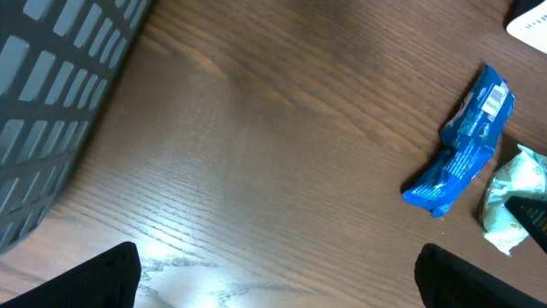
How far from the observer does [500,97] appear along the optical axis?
0.307 metres

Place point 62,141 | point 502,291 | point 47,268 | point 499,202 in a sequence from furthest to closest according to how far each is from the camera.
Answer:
point 499,202
point 47,268
point 62,141
point 502,291

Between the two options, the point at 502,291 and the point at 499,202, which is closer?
the point at 502,291

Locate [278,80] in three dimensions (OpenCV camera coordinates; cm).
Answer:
(0.5, -7.6, 29.9)

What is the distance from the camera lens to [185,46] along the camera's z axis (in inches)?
11.08

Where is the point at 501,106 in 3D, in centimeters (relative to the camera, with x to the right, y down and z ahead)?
(24.3, -5.0, 30.6)

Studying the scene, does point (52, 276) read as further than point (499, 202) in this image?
No

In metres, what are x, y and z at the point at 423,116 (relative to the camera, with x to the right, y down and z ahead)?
(0.171, -0.042, 0.330)

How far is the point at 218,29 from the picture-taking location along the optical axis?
0.286 m

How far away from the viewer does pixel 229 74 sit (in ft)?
0.951

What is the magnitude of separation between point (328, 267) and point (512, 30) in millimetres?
349

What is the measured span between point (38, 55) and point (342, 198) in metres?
0.278

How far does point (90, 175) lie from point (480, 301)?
0.994ft

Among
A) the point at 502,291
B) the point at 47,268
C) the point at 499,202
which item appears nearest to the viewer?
the point at 502,291

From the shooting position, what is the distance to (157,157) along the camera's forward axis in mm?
283

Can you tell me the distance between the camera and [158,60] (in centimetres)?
27.8

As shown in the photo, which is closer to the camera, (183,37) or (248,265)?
(183,37)

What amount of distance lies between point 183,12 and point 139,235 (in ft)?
0.724

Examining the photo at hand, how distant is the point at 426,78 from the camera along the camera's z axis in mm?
328

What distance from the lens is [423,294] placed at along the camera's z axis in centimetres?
9.2

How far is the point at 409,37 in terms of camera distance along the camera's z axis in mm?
322

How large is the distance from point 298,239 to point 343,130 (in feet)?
0.418

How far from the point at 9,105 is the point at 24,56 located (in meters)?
0.026
